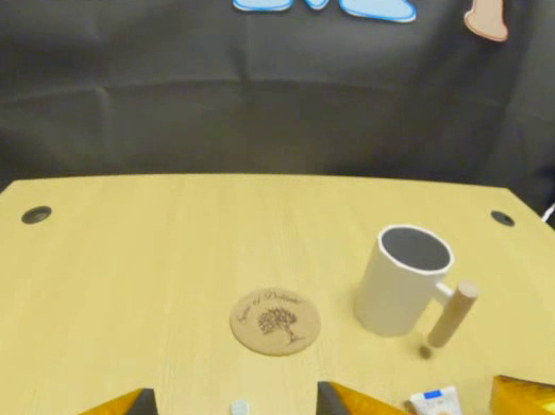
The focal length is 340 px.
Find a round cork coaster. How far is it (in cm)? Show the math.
Location: (273, 318)
Edge pixels: (230, 321), (320, 321)
Apparent size = 320 − 230 = 90 px
Actual size ≈ 9.8 cm
Depth = focal length × actual size ÷ apparent size = 340 × 9.8 ÷ 90 = 37.0 cm
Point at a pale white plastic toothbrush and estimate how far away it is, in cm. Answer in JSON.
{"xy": [240, 403], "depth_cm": 26.4}
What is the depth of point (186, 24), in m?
0.614
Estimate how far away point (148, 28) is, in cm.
61.3
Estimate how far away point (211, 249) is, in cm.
48.2
